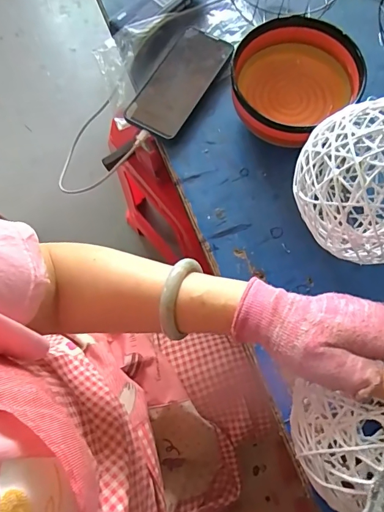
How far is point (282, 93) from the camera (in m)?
0.459
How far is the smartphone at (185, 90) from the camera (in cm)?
53.0
